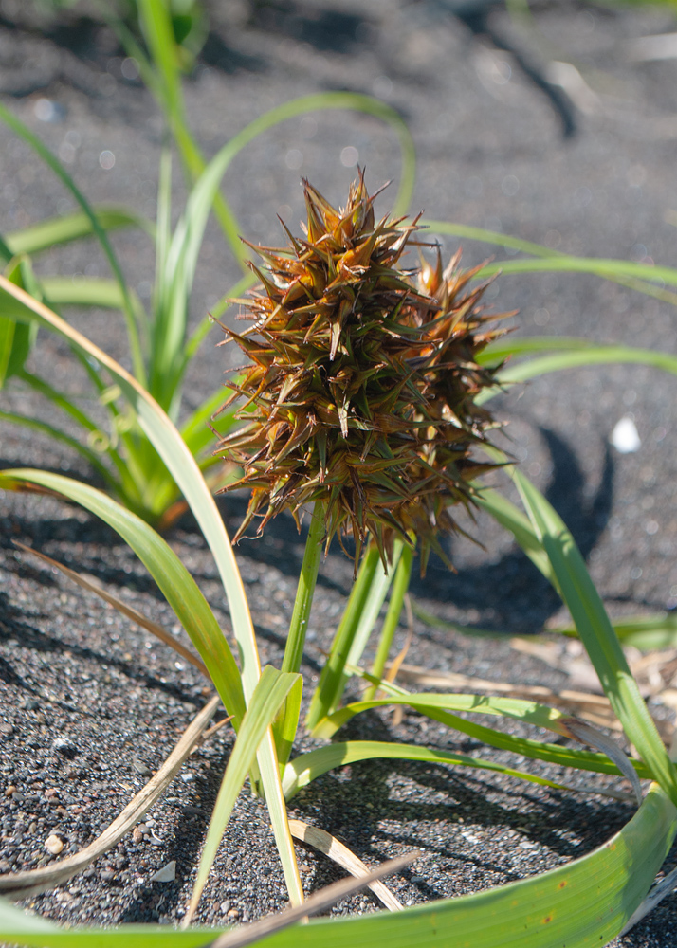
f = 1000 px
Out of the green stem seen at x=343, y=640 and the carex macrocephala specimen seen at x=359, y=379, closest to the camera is the carex macrocephala specimen.
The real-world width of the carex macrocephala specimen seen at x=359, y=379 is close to 3.5 cm.
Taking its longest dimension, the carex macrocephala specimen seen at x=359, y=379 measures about 5.1 cm.
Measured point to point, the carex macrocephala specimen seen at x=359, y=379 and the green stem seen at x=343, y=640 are 5.5 cm apart.
